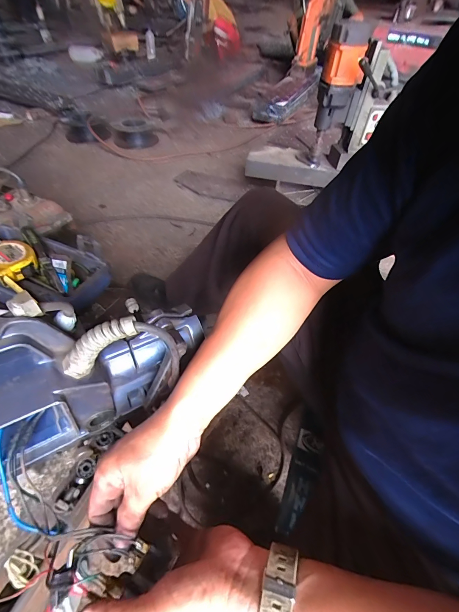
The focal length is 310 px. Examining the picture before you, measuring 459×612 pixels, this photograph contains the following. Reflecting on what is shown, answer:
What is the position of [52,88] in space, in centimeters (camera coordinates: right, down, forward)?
(-126.8, -156.3, 220.3)

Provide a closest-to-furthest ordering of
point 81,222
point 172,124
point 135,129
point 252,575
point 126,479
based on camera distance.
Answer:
point 252,575, point 126,479, point 81,222, point 135,129, point 172,124

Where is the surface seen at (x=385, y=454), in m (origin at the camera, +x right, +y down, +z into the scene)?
(0.138, 0.131, 0.275)

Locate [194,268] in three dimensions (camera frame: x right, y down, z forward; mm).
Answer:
(-82, -89, 716)

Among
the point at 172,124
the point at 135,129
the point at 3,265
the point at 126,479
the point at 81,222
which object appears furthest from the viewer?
the point at 172,124

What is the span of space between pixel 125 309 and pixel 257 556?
0.788m

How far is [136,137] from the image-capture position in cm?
175.1

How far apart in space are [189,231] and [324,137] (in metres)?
0.624

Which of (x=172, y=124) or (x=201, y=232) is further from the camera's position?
(x=172, y=124)

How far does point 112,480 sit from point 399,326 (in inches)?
11.78

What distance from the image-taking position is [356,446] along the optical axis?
314mm

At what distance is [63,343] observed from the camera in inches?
11.91

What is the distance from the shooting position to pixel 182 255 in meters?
1.143

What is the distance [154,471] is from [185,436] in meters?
0.042

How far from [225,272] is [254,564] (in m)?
0.501

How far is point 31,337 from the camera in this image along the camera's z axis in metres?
0.277

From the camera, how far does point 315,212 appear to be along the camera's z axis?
0.327m

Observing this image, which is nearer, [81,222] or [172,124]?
[81,222]

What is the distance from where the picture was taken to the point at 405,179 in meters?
0.234

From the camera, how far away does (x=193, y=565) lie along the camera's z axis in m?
0.257

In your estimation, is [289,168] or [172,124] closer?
[289,168]

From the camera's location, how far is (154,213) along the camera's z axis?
1321mm

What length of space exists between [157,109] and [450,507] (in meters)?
2.282
